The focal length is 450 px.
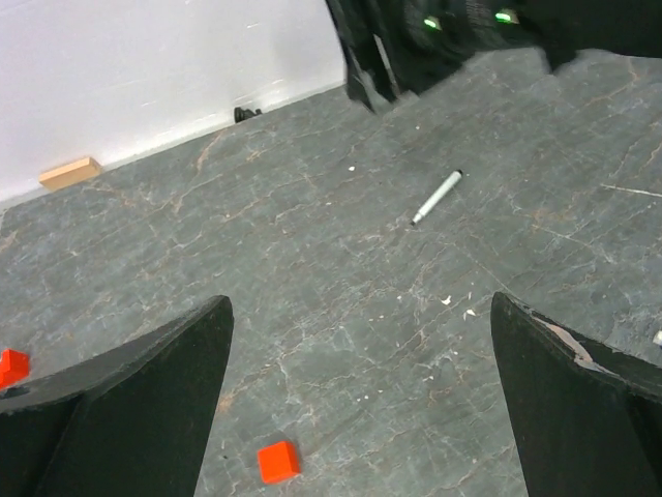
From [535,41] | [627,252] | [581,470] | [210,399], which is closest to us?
[581,470]

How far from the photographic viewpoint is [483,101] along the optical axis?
0.542m

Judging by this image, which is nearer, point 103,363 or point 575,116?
point 103,363

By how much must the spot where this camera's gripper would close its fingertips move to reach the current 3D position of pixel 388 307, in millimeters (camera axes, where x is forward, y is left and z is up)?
(288, -47, -38)

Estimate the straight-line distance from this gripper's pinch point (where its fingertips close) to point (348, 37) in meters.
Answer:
0.226

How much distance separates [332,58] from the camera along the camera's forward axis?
618 millimetres

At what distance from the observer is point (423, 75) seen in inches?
12.25

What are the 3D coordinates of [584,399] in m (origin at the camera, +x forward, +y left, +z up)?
(0.080, -0.048, -0.028)

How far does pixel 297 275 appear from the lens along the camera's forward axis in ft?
1.571

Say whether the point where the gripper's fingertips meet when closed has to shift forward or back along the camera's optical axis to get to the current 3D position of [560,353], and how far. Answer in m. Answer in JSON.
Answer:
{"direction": "back", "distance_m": 0.058}

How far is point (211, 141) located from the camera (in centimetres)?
61.7

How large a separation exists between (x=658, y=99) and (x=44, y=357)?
2.440 feet

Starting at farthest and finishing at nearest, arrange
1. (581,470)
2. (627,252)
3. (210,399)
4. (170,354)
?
(627,252), (210,399), (170,354), (581,470)

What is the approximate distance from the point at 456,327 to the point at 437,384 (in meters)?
0.056

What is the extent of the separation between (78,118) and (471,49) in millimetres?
539

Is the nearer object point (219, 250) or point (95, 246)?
point (219, 250)

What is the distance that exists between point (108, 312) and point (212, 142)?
25.3 centimetres

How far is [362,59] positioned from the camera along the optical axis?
1.022ft

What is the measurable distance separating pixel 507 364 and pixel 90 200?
0.618 m

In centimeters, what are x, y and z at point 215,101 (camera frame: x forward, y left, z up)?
(63.0, 15.8, 20.2)

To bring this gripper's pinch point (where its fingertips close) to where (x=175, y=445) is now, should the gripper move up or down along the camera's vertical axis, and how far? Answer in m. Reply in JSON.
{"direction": "down", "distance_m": 0.027}

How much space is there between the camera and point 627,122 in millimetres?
478

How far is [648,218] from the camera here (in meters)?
0.417

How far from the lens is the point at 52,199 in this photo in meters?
0.630

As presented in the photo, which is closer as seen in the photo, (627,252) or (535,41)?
(535,41)

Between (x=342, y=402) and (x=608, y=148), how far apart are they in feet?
1.281

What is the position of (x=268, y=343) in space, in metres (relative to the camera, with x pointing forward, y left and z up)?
(0.448, 0.061, -0.094)
